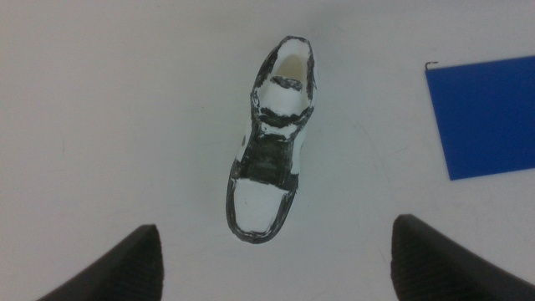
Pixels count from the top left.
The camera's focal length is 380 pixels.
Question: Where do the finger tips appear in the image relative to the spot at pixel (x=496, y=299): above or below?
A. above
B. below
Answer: A

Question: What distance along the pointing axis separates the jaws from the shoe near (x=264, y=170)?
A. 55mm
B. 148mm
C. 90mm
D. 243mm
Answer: B

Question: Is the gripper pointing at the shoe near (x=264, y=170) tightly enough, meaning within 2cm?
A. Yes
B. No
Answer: B

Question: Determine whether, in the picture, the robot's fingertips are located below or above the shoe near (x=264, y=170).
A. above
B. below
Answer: B

